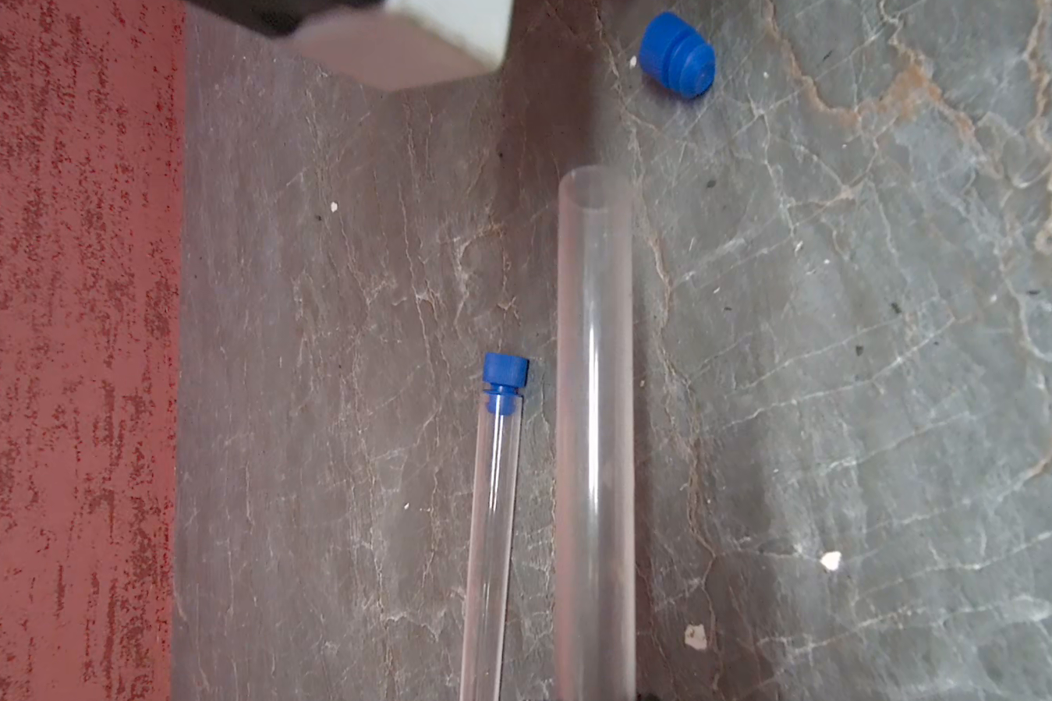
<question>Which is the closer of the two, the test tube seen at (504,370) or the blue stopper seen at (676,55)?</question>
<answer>Going with the blue stopper.</answer>
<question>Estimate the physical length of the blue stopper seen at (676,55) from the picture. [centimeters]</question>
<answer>My estimate is 2.3 cm.</answer>
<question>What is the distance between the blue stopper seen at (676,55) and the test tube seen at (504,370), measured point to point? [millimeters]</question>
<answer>It's about 104 mm.</answer>
